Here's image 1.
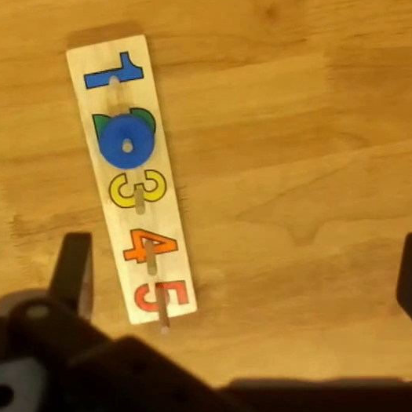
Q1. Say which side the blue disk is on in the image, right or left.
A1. Left

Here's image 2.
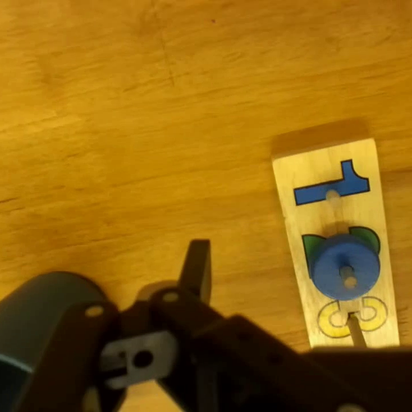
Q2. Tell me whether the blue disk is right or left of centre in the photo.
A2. Right

